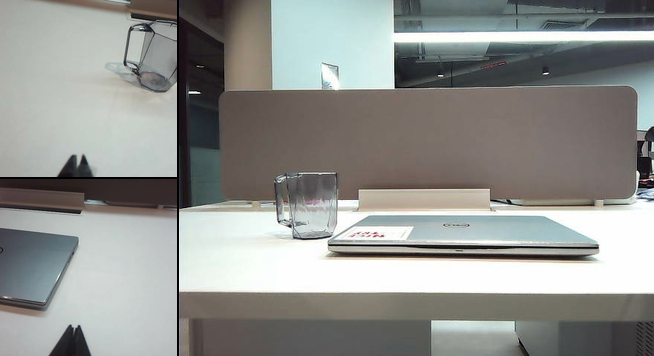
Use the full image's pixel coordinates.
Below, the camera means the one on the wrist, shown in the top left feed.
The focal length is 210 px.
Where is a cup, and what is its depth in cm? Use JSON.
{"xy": [162, 55], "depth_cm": 32.1}
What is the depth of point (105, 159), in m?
0.251
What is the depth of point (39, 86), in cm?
33.8
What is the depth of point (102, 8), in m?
0.680
